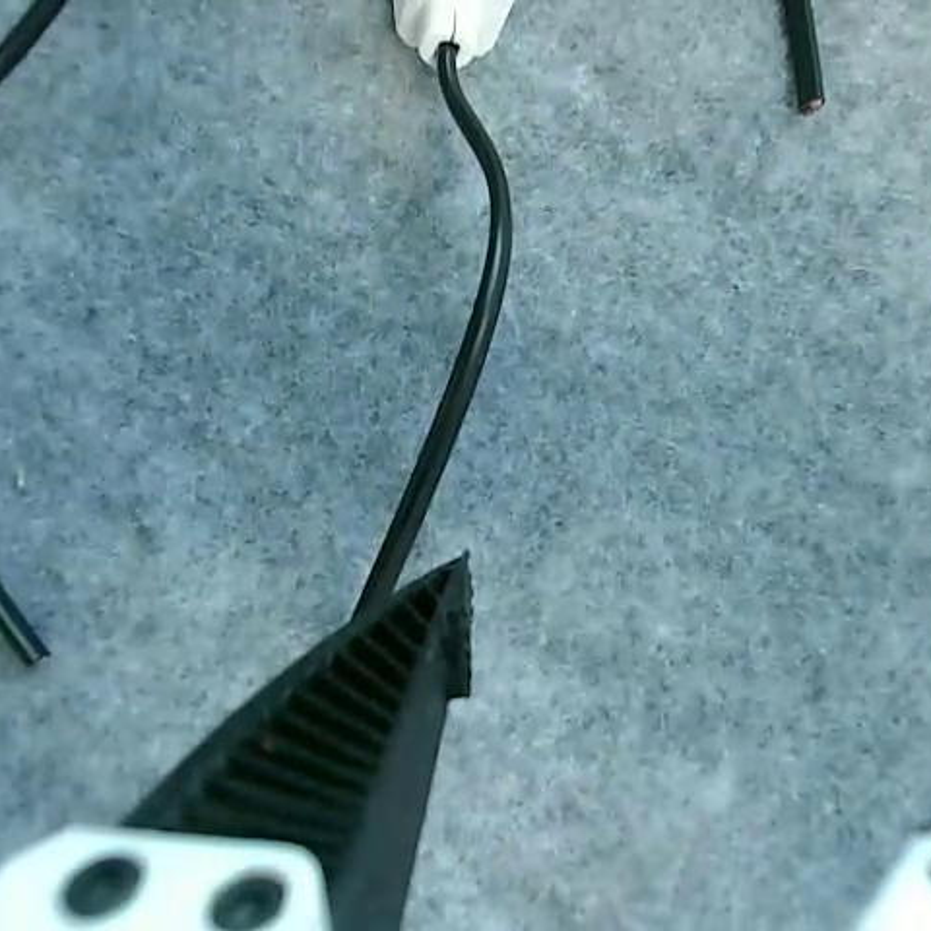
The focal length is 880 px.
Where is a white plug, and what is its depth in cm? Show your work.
Position in the image: (427, 30)
Edge pixels: (398, 33), (499, 33)
Span in the image = 499 - 398 = 101 px
Real span ≈ 2.7 cm
Depth = focal length × real span / span in the image = 880 × 2.7 / 101 = 23.5 cm
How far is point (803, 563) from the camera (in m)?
0.225
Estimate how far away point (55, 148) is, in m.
0.239
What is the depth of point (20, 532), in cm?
22.1
